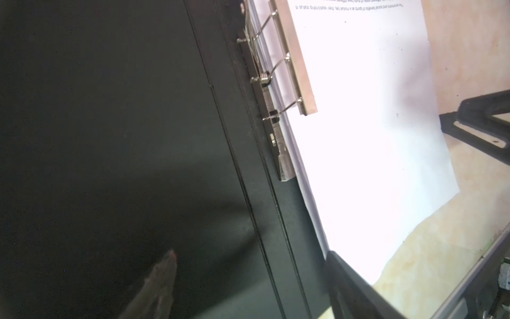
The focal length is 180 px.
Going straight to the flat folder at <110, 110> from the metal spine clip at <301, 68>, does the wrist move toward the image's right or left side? Left
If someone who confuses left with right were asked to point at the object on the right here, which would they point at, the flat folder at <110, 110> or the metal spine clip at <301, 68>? The flat folder
